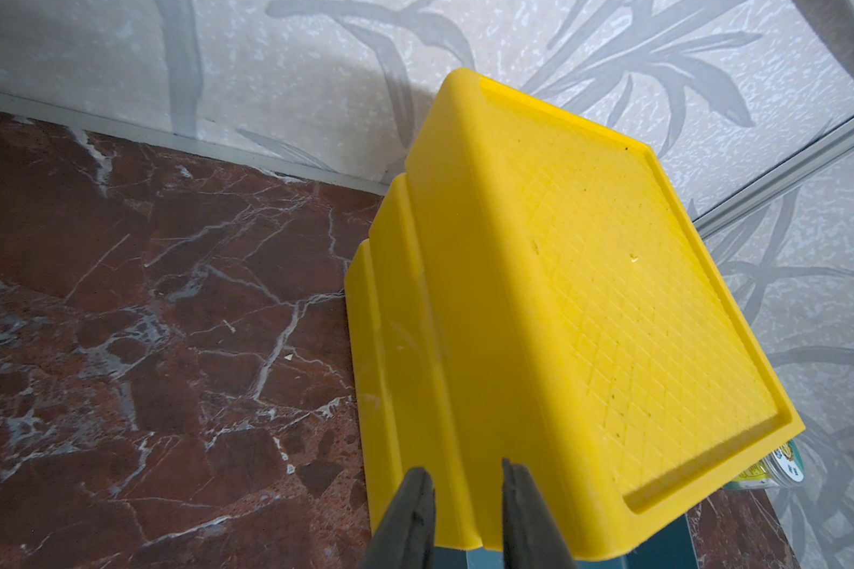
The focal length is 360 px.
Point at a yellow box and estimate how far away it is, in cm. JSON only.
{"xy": [554, 342], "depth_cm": 13.2}
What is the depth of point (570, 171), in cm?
20.5
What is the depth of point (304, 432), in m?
0.277
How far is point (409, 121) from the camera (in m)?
0.400
